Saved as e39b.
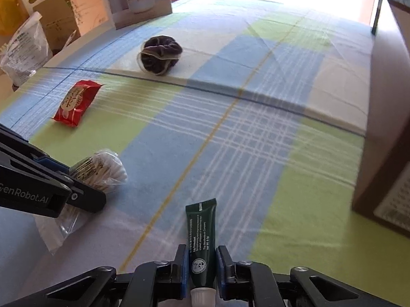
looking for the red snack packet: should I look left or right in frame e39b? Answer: Left.
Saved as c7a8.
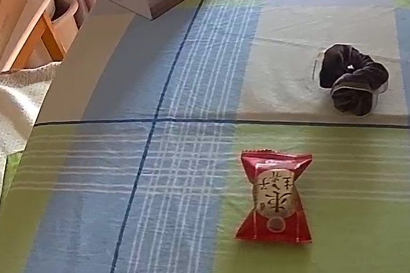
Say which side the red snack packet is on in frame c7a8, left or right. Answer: Right.
